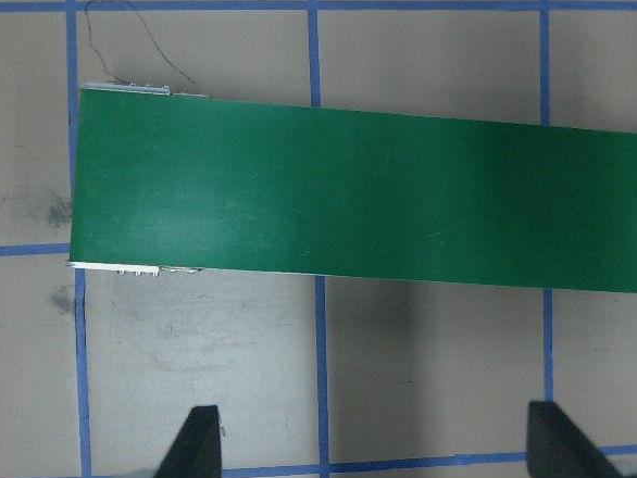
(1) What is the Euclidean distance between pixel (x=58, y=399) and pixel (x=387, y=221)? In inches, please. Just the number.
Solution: 14.8
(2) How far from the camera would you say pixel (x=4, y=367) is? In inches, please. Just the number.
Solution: 20.2
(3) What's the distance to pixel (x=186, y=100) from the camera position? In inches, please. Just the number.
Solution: 17.4
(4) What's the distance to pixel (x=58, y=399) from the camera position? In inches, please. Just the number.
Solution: 20.4
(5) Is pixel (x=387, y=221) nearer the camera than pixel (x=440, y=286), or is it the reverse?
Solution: pixel (x=387, y=221)
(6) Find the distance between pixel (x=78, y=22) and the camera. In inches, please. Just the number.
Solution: 20.0
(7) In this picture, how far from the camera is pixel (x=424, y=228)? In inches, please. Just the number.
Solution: 17.8
